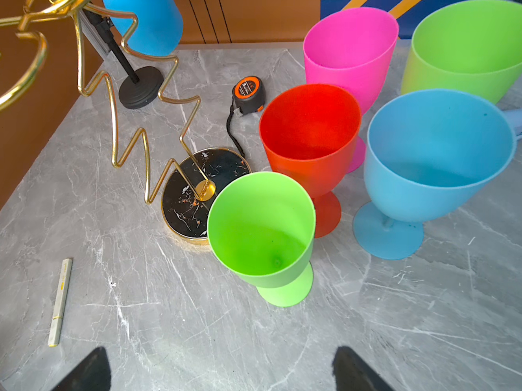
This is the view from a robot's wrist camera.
Operator: Is the fingertip distance to the tape measure located at [247, 89] shorter than 0.8 metres? Return a boolean.
Robot: True
